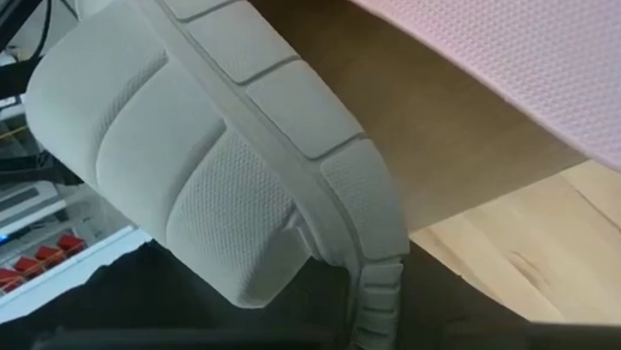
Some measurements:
Query: Does the spot at (566, 82) fall at a range of less than 0.2 m from the camera? Return a boolean.
Result: True
Query: Which is closer: the spot at (613, 185), the spot at (235, 26)?
Result: spot at (235, 26)
Query: Which one is farther, camera-wise: the spot at (116, 40) or the spot at (326, 234)?
Result: spot at (116, 40)
Query: Can you tell how far the spot at (354, 179) is from the camera, in m? Leave out the unit.
Result: 0.088
Query: how far between the spot at (613, 185) and the spot at (116, 40)
[m] Leave out the unit.
Result: 0.282
Query: Need depth of the spot at (458, 48) from the camera. [m] Leave out the unit.
Result: 0.087
